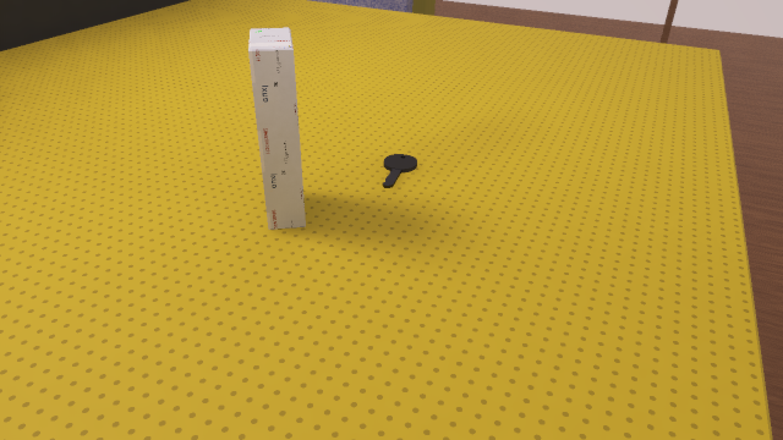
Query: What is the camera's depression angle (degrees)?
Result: 32°
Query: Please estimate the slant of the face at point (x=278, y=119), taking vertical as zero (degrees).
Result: 0°
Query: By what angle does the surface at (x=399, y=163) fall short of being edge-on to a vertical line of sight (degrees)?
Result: 89°
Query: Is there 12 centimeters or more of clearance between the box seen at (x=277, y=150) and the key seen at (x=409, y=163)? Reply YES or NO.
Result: NO
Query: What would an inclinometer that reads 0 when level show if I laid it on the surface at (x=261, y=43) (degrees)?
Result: 1°
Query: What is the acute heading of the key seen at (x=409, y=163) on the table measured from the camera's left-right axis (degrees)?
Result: 83°
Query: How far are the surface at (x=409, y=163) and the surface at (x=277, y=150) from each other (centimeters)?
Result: 14 centimeters
